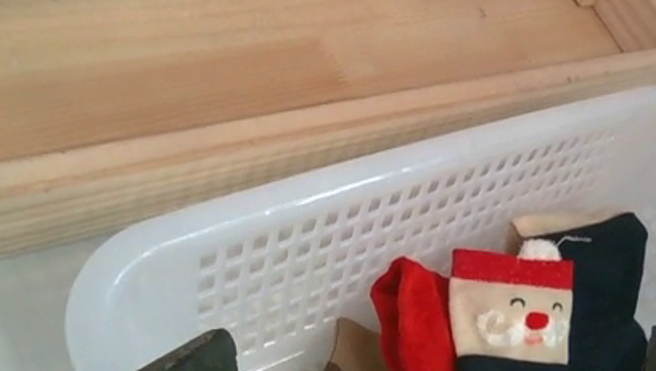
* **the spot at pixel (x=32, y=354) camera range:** 0.31 metres
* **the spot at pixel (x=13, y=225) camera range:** 0.31 metres
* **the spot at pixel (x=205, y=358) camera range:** 0.13 metres
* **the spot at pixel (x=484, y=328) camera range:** 0.32 metres
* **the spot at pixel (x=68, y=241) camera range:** 0.34 metres
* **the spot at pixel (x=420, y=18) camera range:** 0.50 metres
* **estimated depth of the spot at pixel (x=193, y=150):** 0.33 metres
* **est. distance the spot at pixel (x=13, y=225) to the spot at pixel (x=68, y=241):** 0.03 metres
